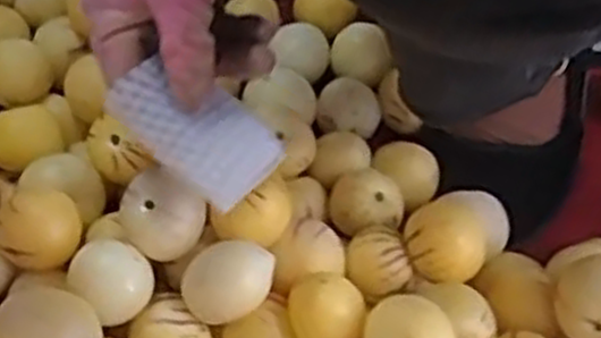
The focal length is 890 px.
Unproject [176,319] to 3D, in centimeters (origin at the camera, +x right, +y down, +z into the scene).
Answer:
(-6.9, 8.3, 49.0)

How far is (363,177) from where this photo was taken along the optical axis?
58.3cm

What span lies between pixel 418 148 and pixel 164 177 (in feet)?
0.675

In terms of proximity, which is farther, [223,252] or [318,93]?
[318,93]

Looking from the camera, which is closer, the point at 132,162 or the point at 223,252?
the point at 223,252

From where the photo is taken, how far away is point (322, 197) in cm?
58.9

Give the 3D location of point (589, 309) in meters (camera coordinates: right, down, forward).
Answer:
(0.156, 0.077, 0.507)

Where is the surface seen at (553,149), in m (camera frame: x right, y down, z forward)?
(0.176, -0.013, 0.651)

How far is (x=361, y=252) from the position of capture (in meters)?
0.537

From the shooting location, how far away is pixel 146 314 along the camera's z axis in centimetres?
49.2

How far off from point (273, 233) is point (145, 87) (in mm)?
133

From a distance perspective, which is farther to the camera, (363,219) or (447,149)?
(447,149)

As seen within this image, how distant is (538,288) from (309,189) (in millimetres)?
152

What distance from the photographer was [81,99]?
573mm

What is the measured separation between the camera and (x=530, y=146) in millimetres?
643

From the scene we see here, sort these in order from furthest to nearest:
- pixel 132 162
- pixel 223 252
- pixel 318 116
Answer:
pixel 318 116 > pixel 132 162 > pixel 223 252

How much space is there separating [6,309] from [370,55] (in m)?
0.335

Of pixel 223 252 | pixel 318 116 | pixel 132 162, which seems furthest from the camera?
pixel 318 116

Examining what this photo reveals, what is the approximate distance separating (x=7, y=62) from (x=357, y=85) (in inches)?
9.72

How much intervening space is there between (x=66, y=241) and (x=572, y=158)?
359 millimetres

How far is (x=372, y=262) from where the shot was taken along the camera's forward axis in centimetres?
53.4

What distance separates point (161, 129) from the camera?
1.379 ft

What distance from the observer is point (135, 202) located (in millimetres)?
496
